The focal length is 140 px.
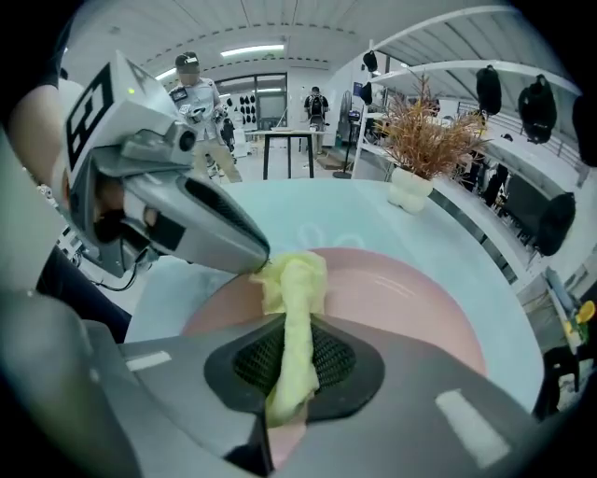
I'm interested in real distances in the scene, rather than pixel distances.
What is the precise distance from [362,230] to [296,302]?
16.4 centimetres

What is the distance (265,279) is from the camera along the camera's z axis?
0.125 meters

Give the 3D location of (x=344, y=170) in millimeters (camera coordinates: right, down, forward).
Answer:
(829, -1264, 2283)

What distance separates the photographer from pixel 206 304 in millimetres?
90

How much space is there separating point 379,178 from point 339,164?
897 mm

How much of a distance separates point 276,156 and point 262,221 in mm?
3370

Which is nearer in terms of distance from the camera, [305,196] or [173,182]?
[173,182]

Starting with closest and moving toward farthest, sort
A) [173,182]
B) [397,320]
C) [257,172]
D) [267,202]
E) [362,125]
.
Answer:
[173,182], [397,320], [267,202], [362,125], [257,172]

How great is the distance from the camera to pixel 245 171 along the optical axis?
2.438 metres

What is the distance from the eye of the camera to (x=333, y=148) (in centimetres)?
327.8

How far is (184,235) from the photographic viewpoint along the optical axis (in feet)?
0.217

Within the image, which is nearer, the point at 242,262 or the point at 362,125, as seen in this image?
the point at 242,262

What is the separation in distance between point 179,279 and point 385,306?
0.228 metres

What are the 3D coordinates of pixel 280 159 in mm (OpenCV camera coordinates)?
(-382, -1783, 2788)

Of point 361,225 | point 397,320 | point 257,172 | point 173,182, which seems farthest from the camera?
point 257,172

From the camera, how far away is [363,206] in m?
0.265

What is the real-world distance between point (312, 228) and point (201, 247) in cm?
16.3

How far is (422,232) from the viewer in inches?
8.29

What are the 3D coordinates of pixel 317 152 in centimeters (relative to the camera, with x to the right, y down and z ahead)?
(48.3, -218.6, 311.7)

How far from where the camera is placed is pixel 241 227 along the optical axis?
0.105m

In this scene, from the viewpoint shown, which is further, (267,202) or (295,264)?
(267,202)

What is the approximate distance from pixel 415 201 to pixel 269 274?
31.6 cm

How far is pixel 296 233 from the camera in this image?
0.669 feet
